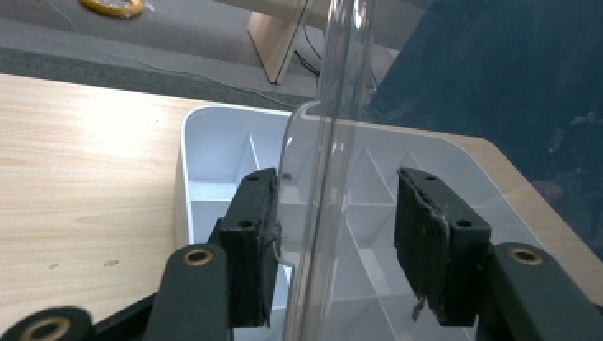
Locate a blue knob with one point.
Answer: This photo doesn't show any blue knob.
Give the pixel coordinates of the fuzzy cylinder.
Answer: The camera can't see the fuzzy cylinder from here.
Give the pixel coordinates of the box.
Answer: (208, 139)
